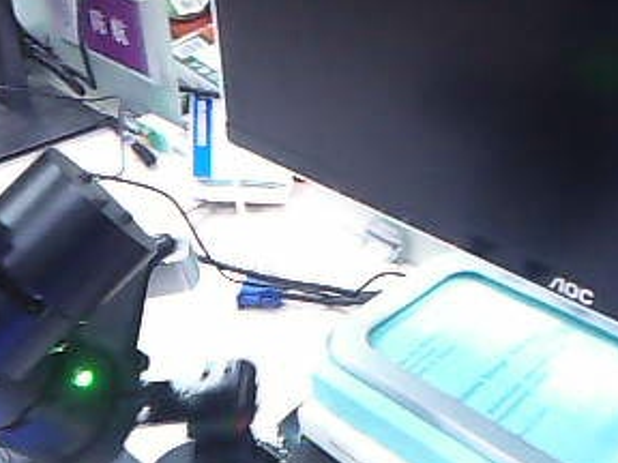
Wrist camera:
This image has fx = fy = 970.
- direct distance the surface at (159, 88)–the surface at (121, 346): 604 mm
- distance the surface at (213, 110) to the surface at (335, 247): 220 mm
- measured depth of the surface at (335, 247): 865 mm
- the surface at (494, 213) depth value: 498 mm
- measured distance the surface at (226, 316) to the surface at (494, 213): 349 mm
- the surface at (121, 346) distance from lens: 455 mm
- distance camera to the surface at (434, 129): 503 mm
- depth difference (the surface at (159, 88) farther than the surface at (226, 316)): 224 mm
